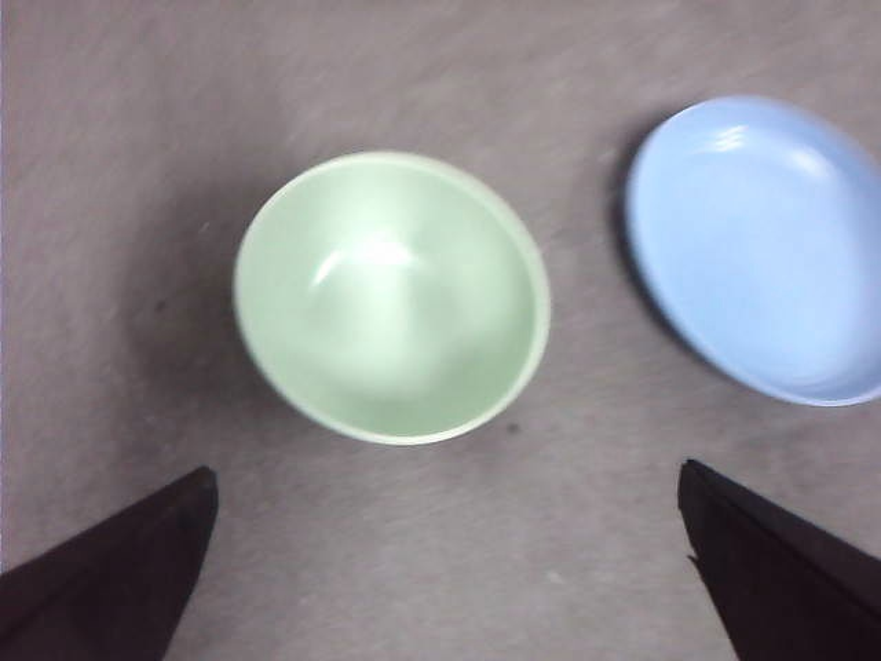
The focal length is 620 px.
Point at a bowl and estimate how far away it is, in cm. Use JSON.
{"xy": [394, 295], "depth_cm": 33.8}
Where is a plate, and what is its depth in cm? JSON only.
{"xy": [764, 249], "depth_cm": 39.4}
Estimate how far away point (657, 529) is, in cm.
32.5
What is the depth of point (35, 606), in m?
0.076
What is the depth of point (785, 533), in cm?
9.1
